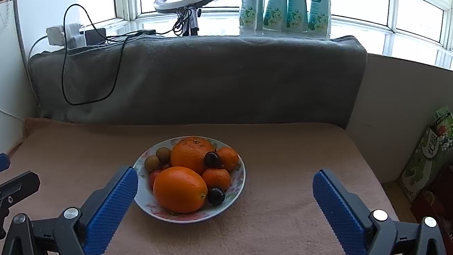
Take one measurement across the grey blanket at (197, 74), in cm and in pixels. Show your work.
Physical span ≈ 17.7 cm
Opposite edges: (197, 36), (197, 123)
Apparent span = 123 - 36 = 87 px
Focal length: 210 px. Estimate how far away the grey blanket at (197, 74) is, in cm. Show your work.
Distance from the camera = focal length · physical span / apparent span = 210 · 17.7 / 87 = 42.7 cm
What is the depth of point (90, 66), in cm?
37.9
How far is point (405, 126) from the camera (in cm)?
44.9
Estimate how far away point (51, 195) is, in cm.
27.4
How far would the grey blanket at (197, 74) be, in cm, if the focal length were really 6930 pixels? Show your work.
Distance from the camera = focal length · physical span / apparent span = 6930 · 17.7 / 87 = 1409.9 cm
